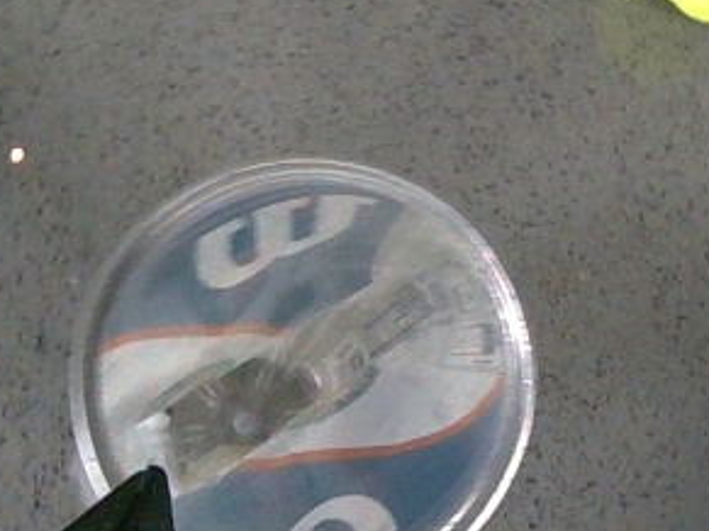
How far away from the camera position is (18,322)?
359 millimetres

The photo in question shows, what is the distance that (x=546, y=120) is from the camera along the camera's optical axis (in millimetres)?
409

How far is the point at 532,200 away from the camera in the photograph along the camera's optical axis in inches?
15.72

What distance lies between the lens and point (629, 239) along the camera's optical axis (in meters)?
0.402

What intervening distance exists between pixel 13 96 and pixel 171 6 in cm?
7.0

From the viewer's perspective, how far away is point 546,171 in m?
0.403

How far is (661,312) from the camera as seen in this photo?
1.296 ft

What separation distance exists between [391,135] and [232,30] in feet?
0.248

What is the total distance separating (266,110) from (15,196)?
0.098 metres

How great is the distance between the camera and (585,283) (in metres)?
0.393

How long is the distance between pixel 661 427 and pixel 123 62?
25.7 centimetres

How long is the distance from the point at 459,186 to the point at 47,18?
17.1cm

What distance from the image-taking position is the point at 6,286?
1.188ft

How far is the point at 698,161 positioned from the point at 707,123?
20mm

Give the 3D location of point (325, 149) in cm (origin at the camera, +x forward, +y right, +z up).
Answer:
(39.2, -1.1, 4.6)

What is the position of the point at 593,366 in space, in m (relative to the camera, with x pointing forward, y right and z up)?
(0.385, 0.097, -0.041)

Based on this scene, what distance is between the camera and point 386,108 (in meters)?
0.401

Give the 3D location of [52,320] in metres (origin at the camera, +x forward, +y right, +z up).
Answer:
(0.362, -0.107, -0.020)
